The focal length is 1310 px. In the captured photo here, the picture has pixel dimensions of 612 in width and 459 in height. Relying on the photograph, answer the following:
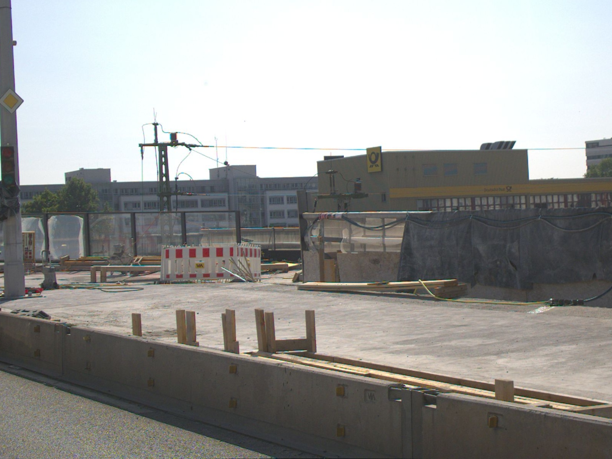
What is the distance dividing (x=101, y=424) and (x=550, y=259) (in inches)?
484

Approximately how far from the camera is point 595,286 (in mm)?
20127

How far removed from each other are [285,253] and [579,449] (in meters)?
38.9

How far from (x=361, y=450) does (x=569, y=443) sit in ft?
6.28

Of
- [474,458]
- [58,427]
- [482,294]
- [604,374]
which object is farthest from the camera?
[482,294]

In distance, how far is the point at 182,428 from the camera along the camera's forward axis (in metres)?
9.72

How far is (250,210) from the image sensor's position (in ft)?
146

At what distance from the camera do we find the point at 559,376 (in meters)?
12.6

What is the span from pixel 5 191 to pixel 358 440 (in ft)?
67.4

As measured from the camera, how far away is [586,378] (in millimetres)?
12298

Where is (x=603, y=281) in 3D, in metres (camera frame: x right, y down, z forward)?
(4.53, 0.79, 19.98)

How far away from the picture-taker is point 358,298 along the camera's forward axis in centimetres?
2226

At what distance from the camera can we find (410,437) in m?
7.42

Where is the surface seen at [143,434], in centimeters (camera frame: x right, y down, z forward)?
(-118, 147, 948)

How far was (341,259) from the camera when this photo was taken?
1074 inches

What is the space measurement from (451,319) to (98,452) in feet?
32.7

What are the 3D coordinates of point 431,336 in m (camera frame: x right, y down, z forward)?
(1.58, 1.32, 16.44)

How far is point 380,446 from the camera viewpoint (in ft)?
25.4

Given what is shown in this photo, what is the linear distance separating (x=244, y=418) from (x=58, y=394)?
300 centimetres

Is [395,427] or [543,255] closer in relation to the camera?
[395,427]

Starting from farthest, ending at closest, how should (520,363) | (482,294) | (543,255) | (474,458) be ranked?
(482,294) → (543,255) → (520,363) → (474,458)

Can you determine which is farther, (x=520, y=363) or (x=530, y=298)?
(x=530, y=298)

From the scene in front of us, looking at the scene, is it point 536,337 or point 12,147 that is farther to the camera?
point 12,147
